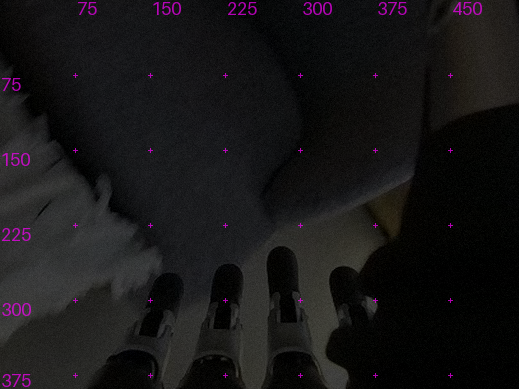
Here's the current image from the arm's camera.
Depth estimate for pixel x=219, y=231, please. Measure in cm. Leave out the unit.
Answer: 50.2
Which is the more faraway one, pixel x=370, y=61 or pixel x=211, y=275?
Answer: pixel x=370, y=61
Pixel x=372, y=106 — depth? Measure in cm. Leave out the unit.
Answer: 71.0
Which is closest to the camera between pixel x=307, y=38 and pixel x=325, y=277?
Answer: pixel x=307, y=38
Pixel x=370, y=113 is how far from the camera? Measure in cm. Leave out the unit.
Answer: 69.8
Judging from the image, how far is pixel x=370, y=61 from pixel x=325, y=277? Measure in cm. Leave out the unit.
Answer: 82.3
